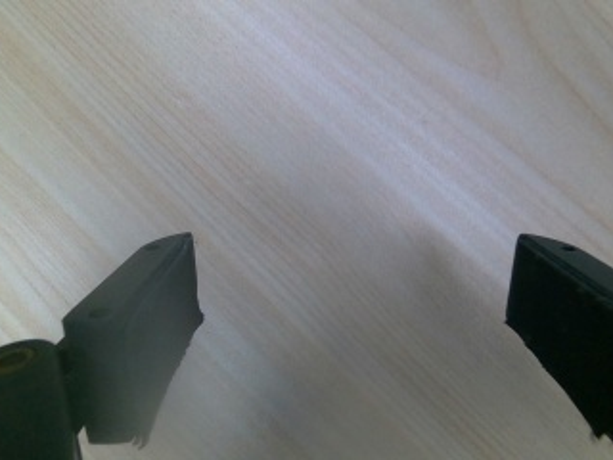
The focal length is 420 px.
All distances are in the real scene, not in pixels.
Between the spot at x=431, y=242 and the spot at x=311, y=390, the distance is 6.4 centimeters.
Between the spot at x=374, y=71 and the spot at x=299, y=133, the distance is 3.1 centimeters.
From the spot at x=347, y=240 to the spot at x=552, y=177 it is 6.9 centimeters.
